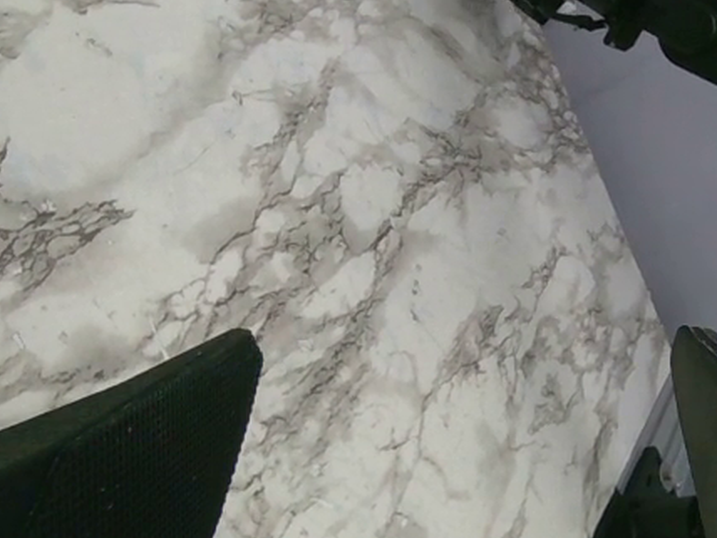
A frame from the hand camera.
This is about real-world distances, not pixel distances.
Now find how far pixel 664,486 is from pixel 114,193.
Going straight from pixel 114,193 to pixel 664,486 covers 58.1 centimeters.
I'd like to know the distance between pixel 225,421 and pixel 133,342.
In the real scene, pixel 225,421 and pixel 133,342 are separated by 22.4 centimeters, point to point.
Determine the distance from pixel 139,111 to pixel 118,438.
The segment joining pixel 139,111 and pixel 118,438 has a length of 30.9 centimeters.
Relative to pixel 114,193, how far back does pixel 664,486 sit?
The depth gap between pixel 114,193 and the farther pixel 664,486 is 32.1 centimeters.
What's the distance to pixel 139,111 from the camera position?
The photo places pixel 139,111 at a depth of 38.4 centimeters.
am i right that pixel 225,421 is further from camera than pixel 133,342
no
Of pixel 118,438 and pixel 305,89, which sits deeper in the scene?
Of pixel 118,438 and pixel 305,89, the one with the larger depth is pixel 305,89.
